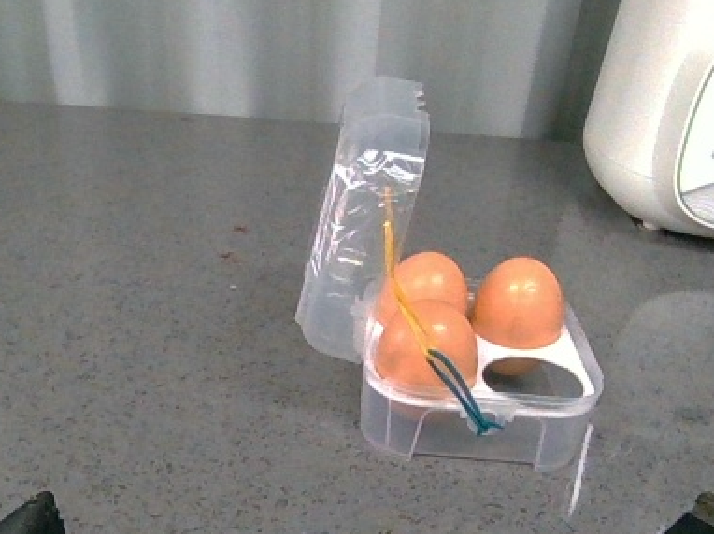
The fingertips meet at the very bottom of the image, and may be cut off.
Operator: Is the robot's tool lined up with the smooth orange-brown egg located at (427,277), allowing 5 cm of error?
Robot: No
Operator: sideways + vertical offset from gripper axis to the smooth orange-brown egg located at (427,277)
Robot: Right 4.8 cm / down 6.2 cm
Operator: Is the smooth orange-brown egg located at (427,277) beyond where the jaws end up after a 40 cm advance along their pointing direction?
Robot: No
